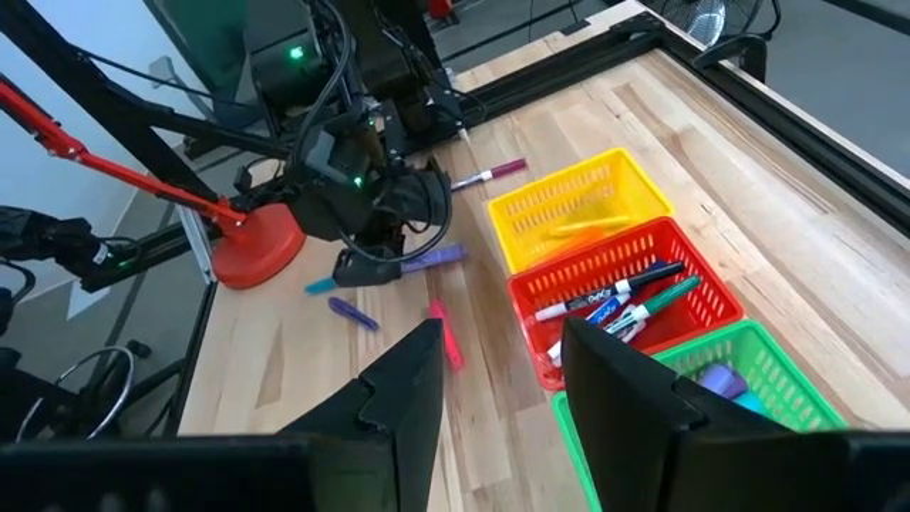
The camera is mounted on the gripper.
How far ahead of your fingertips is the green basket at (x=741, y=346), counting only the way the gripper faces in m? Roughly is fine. 0.18 m
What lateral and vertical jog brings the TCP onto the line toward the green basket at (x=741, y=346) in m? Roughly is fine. right 0.18 m; down 0.12 m
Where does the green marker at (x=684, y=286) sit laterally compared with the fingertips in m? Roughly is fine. right 0.16 m
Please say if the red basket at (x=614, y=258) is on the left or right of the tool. right
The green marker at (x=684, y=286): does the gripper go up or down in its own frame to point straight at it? down
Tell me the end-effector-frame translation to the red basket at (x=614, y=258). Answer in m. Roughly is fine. right 0.12 m; down 0.09 m; forward 0.29 m
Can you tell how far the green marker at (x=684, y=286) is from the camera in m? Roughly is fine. 0.36 m
